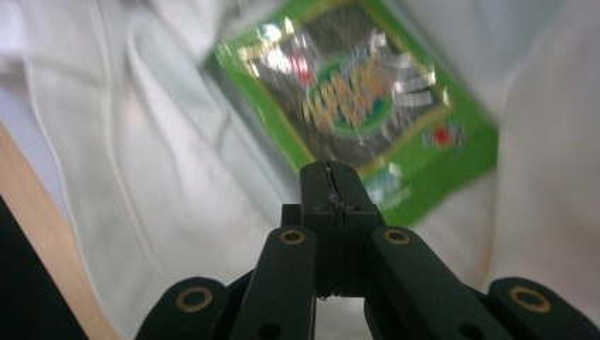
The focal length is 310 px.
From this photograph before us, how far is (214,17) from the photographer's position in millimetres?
173

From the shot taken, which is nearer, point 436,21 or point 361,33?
point 436,21

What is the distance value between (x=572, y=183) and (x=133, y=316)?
0.228m

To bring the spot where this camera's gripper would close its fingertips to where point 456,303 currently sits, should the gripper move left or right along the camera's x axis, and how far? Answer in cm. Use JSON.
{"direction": "right", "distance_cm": 1.7}

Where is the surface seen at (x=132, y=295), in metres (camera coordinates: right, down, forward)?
(-0.093, 0.070, 0.171)

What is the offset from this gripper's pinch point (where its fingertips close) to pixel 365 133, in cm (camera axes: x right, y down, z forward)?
(2.8, -2.6, 5.7)

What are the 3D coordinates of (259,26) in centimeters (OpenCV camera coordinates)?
(-2.3, -8.5, 18.1)

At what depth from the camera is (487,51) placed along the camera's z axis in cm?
15.7

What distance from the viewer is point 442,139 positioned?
16.6 cm

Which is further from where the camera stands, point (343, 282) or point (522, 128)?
point (522, 128)

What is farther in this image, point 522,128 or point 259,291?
point 522,128

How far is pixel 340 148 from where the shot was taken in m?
0.166

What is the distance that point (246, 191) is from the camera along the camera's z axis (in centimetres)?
16.5

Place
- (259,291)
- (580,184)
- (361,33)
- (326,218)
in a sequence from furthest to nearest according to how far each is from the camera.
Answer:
(361,33), (580,184), (326,218), (259,291)

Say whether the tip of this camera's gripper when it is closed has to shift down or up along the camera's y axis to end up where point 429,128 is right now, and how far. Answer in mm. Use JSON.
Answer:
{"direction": "up", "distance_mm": 29}

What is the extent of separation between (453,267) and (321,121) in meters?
0.109

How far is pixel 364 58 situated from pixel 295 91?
46mm

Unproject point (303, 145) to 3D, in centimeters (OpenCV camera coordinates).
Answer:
(0.2, -1.3, 16.6)

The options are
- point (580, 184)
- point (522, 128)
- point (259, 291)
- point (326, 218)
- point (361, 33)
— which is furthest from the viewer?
point (361, 33)

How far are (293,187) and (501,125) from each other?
0.120 metres

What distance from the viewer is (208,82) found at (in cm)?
17.9

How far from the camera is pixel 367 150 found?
16.6 cm

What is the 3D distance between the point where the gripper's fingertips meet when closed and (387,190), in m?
0.060

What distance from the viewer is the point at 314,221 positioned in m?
0.079

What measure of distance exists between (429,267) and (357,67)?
0.142 meters

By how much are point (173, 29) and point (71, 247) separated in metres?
0.138

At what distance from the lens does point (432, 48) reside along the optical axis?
170mm
